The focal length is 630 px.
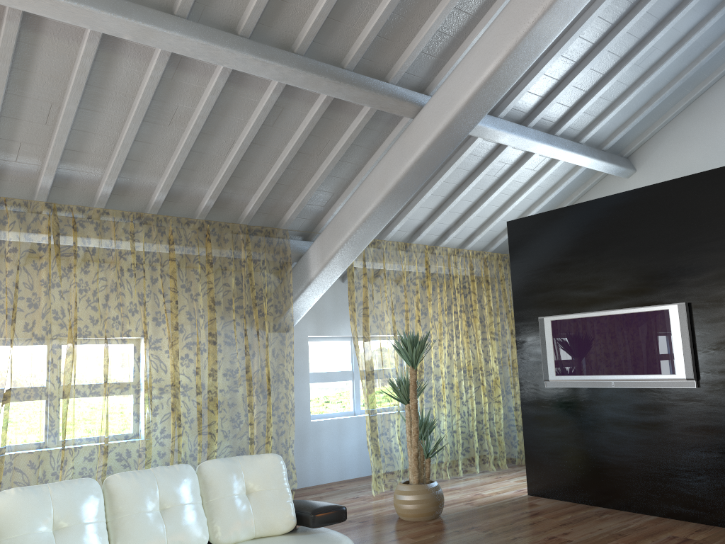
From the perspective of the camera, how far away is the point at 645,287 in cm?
506

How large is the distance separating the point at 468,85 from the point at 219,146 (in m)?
1.98

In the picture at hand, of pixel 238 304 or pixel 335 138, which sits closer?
pixel 335 138

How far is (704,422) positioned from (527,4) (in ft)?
10.7

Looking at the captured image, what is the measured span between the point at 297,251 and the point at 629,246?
3018 mm

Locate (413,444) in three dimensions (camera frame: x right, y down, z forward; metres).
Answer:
(0.42, 1.43, 5.22)

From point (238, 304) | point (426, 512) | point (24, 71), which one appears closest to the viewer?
point (24, 71)

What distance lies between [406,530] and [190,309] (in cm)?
674

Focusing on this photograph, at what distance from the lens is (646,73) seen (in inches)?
233

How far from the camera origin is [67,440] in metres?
8.26

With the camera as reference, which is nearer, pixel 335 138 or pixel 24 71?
pixel 24 71

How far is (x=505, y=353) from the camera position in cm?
1461

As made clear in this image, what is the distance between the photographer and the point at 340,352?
7408 mm

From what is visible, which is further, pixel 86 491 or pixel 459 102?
pixel 459 102

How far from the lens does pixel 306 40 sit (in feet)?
14.1

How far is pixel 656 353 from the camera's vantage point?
491cm

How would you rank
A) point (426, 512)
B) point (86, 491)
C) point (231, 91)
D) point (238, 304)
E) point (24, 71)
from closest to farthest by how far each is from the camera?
1. point (86, 491)
2. point (24, 71)
3. point (231, 91)
4. point (426, 512)
5. point (238, 304)

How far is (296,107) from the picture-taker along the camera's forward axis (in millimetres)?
4868

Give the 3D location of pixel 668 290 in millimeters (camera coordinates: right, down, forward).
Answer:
(2394, 147, 4920)

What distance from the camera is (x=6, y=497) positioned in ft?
8.87

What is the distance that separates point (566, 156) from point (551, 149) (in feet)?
0.96

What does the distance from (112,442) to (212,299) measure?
5963mm

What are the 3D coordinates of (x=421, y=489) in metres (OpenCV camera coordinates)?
(0.48, 1.76, 5.08)
